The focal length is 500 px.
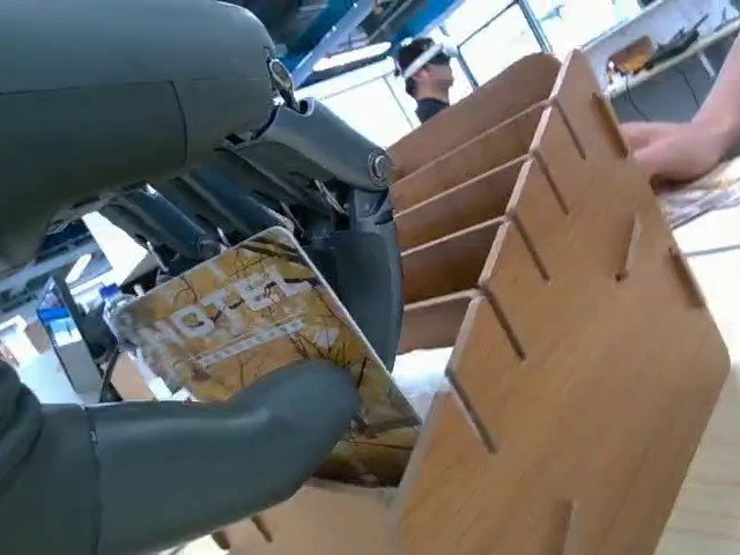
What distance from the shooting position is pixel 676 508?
139 millimetres

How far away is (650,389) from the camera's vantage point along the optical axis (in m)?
0.147

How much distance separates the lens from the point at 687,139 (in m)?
0.375

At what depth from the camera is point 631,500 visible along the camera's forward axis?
13.1 centimetres

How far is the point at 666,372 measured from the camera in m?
0.155

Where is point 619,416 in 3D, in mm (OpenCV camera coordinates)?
(67, 38, 135)

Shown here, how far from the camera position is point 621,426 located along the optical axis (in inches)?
5.31

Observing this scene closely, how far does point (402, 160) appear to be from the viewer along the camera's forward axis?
238 mm

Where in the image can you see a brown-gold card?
(243, 331)

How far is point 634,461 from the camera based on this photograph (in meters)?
0.135
